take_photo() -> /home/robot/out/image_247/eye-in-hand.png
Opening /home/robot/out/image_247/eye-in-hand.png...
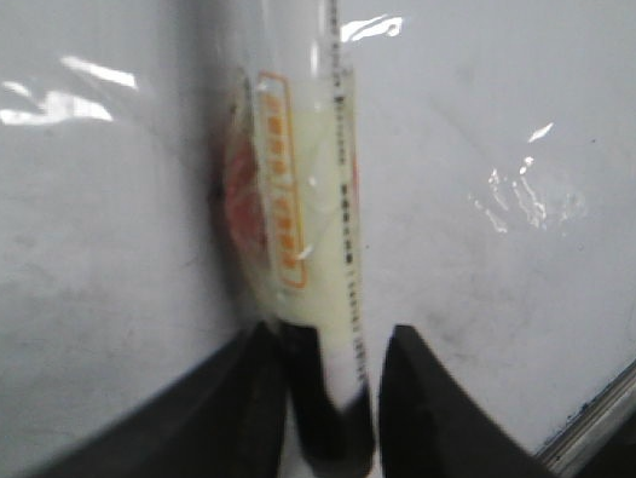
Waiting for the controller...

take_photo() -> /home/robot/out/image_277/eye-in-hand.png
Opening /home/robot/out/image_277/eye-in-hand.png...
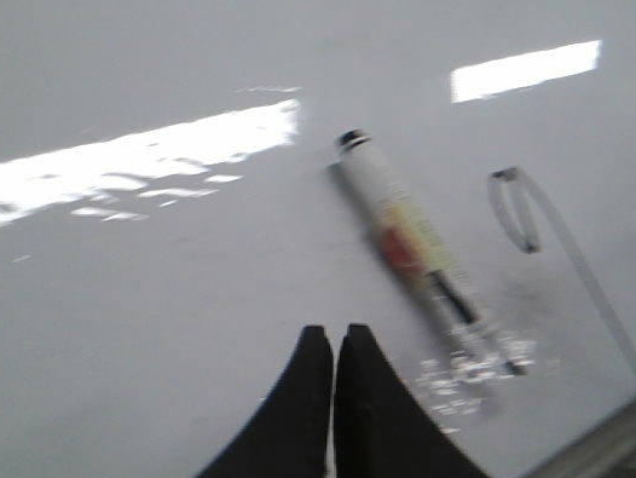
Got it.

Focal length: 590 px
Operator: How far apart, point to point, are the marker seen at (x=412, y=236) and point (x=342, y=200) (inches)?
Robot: About 1.6 in
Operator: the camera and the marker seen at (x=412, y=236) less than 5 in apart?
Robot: Nope
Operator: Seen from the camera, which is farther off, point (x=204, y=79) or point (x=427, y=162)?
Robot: Point (x=427, y=162)
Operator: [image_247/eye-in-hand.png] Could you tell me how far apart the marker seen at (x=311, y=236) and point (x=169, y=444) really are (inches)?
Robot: About 1.3 in
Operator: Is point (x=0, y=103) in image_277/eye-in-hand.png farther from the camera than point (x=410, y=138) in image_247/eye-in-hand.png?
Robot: Yep
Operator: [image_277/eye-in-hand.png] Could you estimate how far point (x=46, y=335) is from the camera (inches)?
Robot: About 9.0 in
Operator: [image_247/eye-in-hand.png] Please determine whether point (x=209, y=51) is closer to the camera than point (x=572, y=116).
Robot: Yep
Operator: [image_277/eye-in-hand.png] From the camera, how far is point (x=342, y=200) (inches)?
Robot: About 11.9 in
